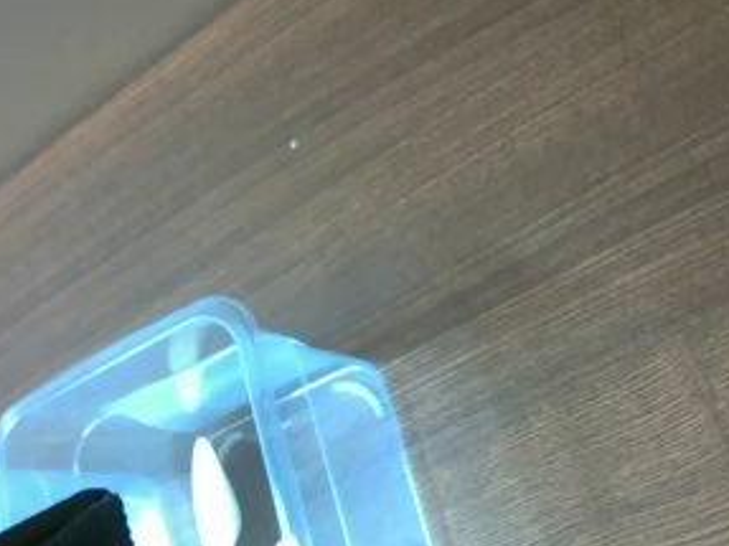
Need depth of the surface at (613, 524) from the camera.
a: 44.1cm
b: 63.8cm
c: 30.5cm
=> c
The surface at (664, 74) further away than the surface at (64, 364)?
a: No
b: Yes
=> a
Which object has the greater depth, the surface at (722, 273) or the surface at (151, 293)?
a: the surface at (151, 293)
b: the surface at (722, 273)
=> a
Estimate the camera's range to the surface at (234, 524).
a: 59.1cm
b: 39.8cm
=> b
